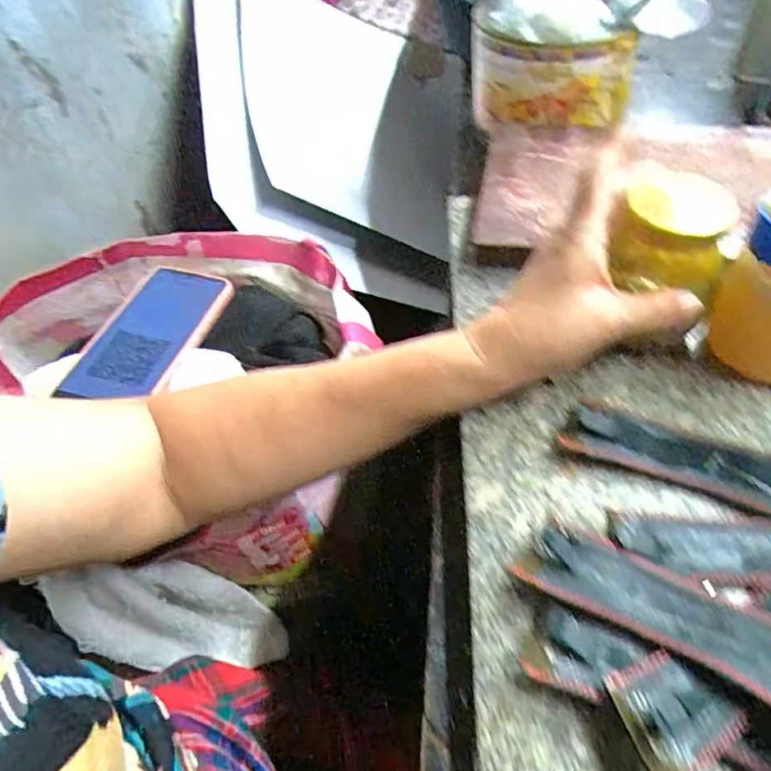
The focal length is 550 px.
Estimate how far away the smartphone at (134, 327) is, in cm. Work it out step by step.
Edges: (52, 395), (231, 285)
Real span across the view ≈ 17.9 cm
Span in pixels = √((231 − 52)² + (395 − 285)²) = 210 px
Distance from the camera = focal length × real span / span in pixels = 550 × 17.9 / 210 = 46.9 cm
